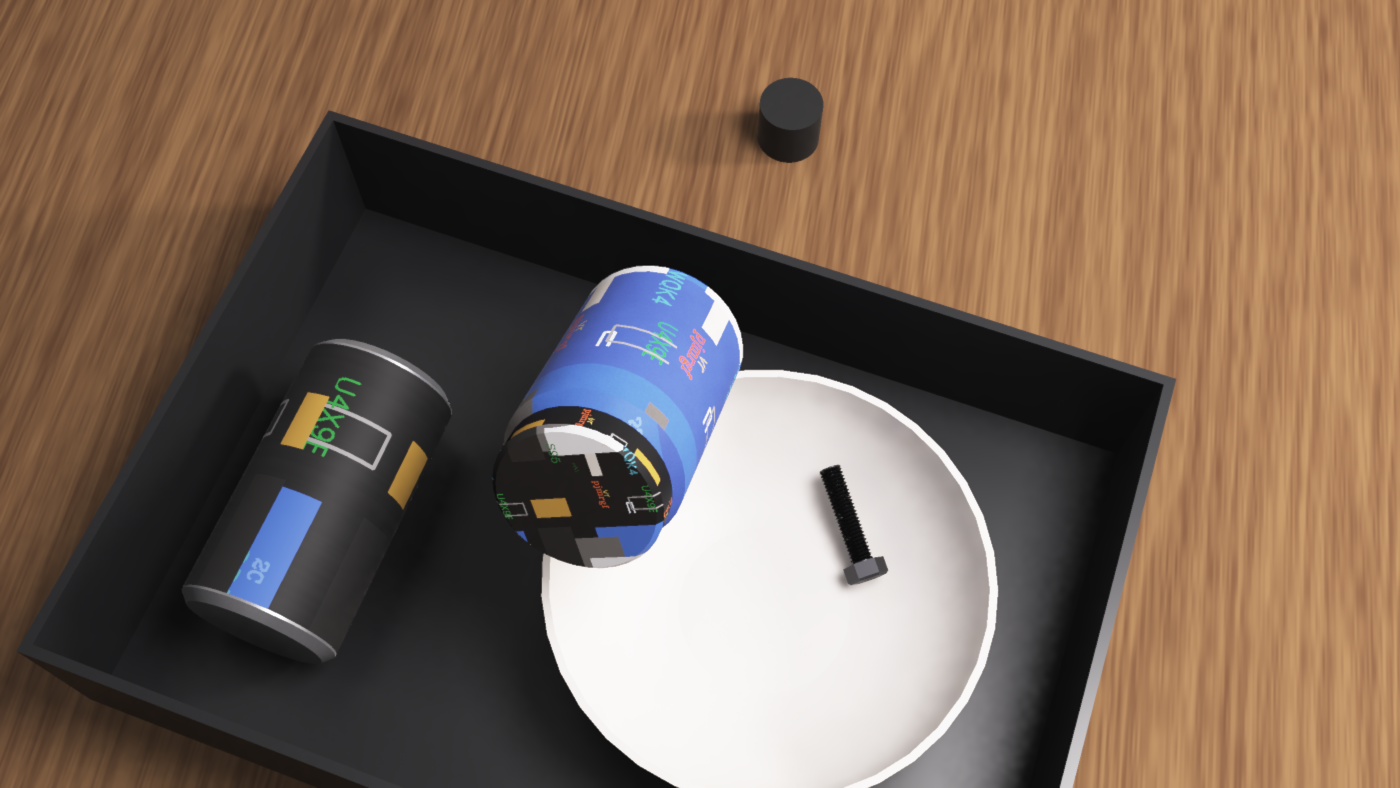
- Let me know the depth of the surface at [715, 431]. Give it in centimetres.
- 64.0 cm from the camera.
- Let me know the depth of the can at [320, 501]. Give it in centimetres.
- 58.3 cm from the camera.
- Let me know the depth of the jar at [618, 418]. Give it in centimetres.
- 50.2 cm from the camera.
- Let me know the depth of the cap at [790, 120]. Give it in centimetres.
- 70.9 cm from the camera.
